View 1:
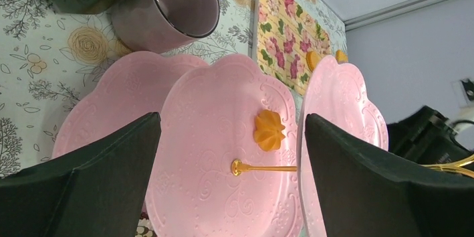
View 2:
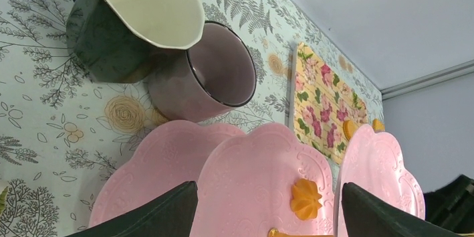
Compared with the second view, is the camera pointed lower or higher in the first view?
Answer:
lower
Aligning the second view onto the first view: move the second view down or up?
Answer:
up
